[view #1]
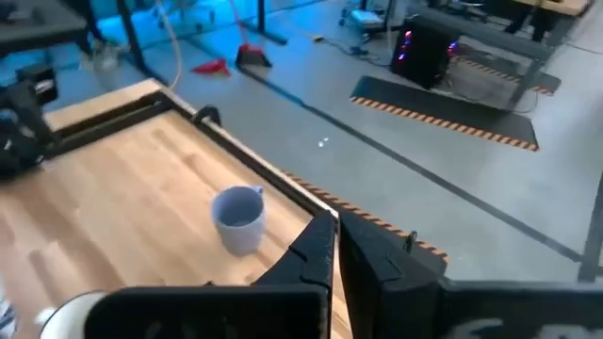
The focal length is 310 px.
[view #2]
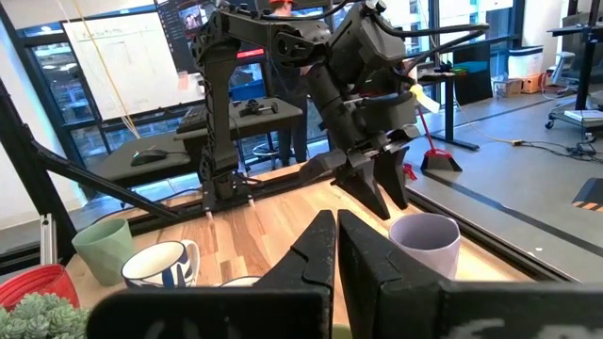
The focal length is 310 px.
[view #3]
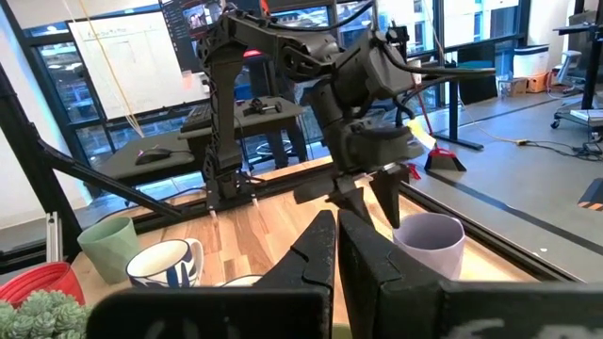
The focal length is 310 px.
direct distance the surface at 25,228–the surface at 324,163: 361.4 centimetres
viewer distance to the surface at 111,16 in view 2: 278.6 centimetres
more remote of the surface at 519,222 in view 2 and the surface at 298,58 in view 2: the surface at 519,222 in view 2
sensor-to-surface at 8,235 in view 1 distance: 53.6 centimetres
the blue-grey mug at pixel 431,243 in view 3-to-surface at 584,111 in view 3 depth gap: 262.6 centimetres
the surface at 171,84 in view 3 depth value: 304.5 centimetres
